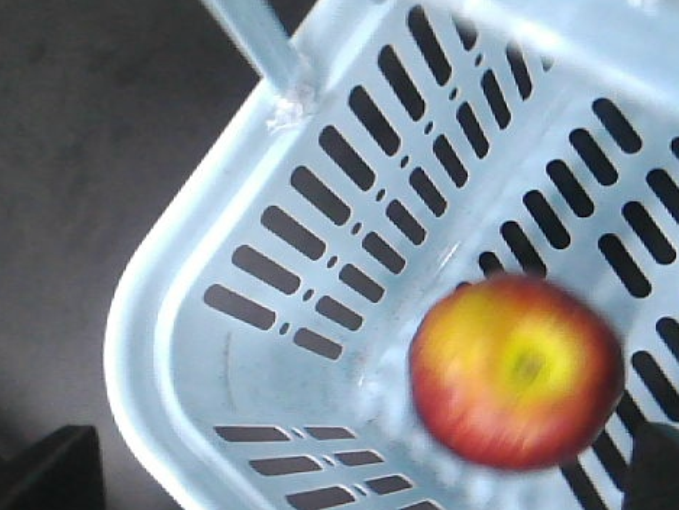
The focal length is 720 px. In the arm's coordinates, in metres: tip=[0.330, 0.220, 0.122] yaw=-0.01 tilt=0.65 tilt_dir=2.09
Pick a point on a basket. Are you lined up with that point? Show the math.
Basket: at (642, 170)
Spot straight below the gripper: (498, 458)
Offset right in the image ≈ 0.054 m
Offset up in the image ≈ 0.127 m
Image right, in the arm's axes = (cos(yaw), sin(yaw)) = (cos(-0.01), sin(-0.01)) = (1.000, -0.010)
Image up, in the arm's axes = (-sin(yaw), cos(yaw)) = (0.010, 1.000)
Move = offset right · image right + offset up · image up = 0.054 · (1.000, -0.010) + 0.127 · (0.010, 1.000) = (0.055, 0.126) m
New position = tip + move = (0.330, 0.220) + (0.055, 0.126) = (0.385, 0.346) m
Length of the move = √(0.055² + 0.126²) = 0.137 m
Lined up (within 0.02 m)? 0.137 ≥ 0.02, so no
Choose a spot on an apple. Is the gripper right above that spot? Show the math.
Apple: at (516, 365)
Spot straight below the gripper: (498, 458)
Offset right in the image ≈ 0.006 m
Offset up in the image ≈ 0.032 m
Image right, in the arm's axes = (cos(yaw), sin(yaw)) = (cos(-0.01), sin(-0.01)) = (1.000, -0.010)
Image up, in the arm's axes = (-sin(yaw), cos(yaw)) = (0.010, 1.000)
Move = offset right · image right + offset up · image up = 0.006 · (1.000, -0.010) + 0.032 · (0.010, 1.000) = (0.006, 0.032) m
New position = tip + move = (0.330, 0.220) + (0.006, 0.032) = (0.336, 0.252) m
Length of the move = √(0.006² + 0.032²) = 0.033 m
Lined up (within 0.02 m)? 0.033 ≥ 0.02, so no
